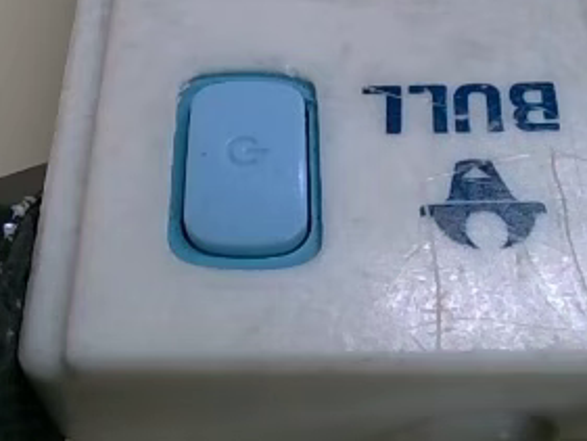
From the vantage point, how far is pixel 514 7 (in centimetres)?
8.0

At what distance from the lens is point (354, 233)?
70 millimetres

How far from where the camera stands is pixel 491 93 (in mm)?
75

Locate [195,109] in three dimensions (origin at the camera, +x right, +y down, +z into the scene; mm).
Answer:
(-9, -10, 73)

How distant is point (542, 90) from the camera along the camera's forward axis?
0.076 metres

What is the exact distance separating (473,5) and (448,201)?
0.072 ft

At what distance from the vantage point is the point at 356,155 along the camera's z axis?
7.3 cm

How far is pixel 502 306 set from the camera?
6.7cm

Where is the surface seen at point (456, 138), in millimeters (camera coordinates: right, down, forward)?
(14, -7, 73)

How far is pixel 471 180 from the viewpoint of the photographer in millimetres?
72

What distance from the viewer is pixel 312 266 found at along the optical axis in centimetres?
6.8

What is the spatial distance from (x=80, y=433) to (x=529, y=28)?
56 millimetres

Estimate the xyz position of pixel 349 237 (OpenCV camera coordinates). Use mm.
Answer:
(5, 1, 70)

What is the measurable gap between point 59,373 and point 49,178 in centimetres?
1.7

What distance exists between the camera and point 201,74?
0.249 ft

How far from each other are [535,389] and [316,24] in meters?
0.038
